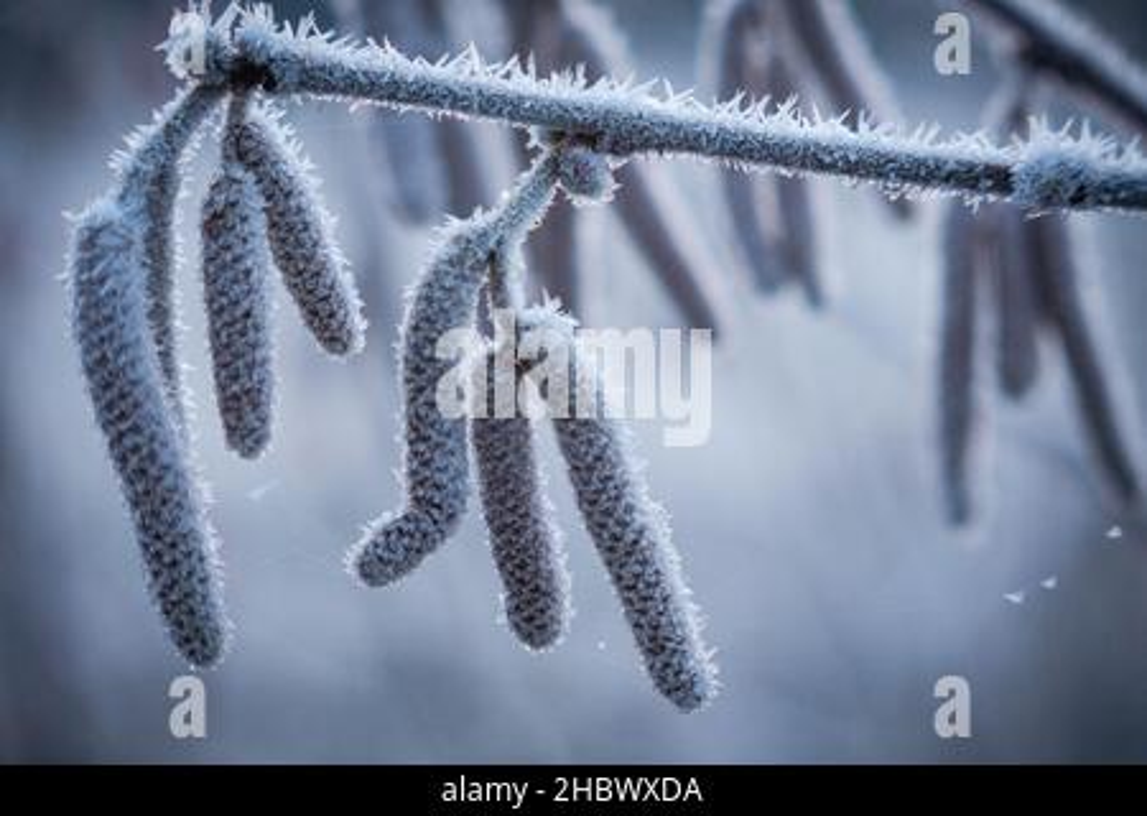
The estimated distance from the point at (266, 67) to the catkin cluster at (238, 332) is 1.7 centimeters.
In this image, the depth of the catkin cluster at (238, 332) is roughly 14.3 centimeters.
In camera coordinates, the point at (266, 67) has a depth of 14.3 centimeters.
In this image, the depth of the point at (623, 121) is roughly 14.3 centimeters.
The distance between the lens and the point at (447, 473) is 14.1 centimeters.
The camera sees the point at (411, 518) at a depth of 14.2 centimeters.
